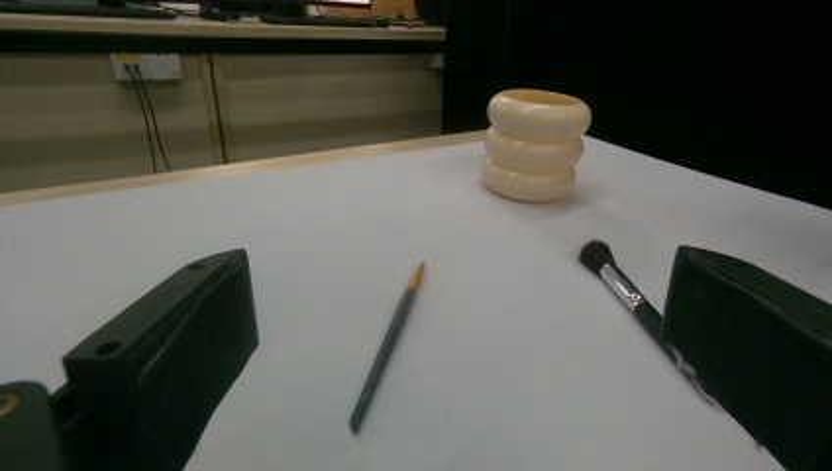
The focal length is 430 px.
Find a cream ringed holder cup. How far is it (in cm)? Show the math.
Position in the image: (536, 144)
Edge pixels: (486, 141), (582, 150)
Size in the image = sqrt((582 - 486)^2 + (150 - 141)^2) = 96 px
Physical size: about 9.6 cm
Distance = focal length * physical size / size in the image = 430 * 9.6 / 96 = 43.0 cm
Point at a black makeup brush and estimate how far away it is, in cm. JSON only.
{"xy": [624, 289], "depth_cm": 29.9}
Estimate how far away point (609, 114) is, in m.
1.01
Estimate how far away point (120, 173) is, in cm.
131.7
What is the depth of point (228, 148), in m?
1.50
